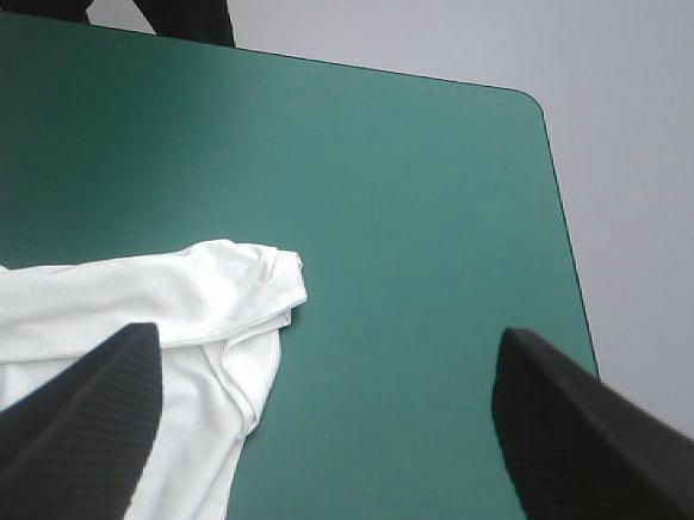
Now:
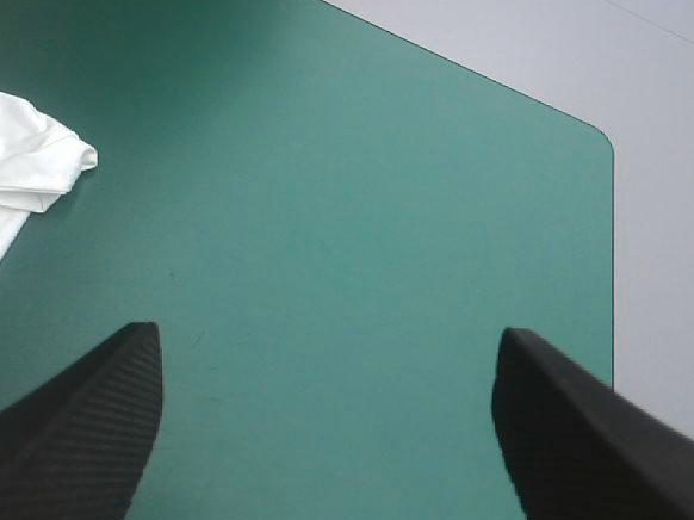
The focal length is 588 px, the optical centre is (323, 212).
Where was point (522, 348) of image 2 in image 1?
on the gripper
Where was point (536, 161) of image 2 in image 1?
[467, 141]
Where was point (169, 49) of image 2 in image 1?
[81, 135]
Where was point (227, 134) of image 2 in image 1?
[152, 199]
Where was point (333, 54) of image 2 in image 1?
[243, 95]
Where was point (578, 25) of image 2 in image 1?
out of view
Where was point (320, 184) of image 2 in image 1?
[253, 221]
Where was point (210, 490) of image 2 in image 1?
out of view
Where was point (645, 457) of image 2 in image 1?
on the gripper
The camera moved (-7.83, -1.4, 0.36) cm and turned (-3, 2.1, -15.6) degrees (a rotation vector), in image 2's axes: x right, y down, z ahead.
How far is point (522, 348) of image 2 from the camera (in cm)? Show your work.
Same point in image 1: it moves with the camera, so can't triangulate
Depth: about 10.8 cm
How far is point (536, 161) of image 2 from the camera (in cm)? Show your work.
Same point in image 1: (467, 141)
Lens distortion: small
Without the rotation = (467, 141) rotated by (3, -2.1, 15.6) degrees = (463, 149)
Disparity in x = 463 - 536 = -73 px
Pixels from centre = 463 - 323 = 140 px
Depth = (focal length * move right - pixels from centre * move ahead) / disparity = (588 * (-7.83) - 140 * 0.36) / (-73) = (-4604.04 - 50.4) / (-73) = -4654.44 / (-73) = 63.8 cm
